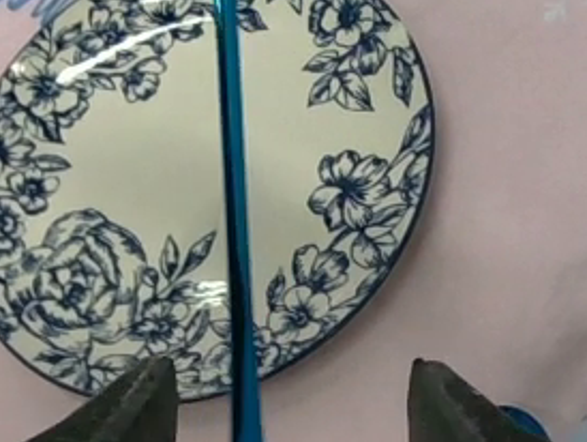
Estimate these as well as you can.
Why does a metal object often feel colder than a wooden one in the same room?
Metal conducts heat away from your hand faster than wood does.
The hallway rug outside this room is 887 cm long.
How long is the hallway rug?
The hallway rug is 887 cm long.
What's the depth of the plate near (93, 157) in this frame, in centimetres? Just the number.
39.1
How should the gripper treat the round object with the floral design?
Gently, holding it by the rim.
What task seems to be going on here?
Possibly setting or clearing a table.
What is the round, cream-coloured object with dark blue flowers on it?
It is a plate with a floral pattern.
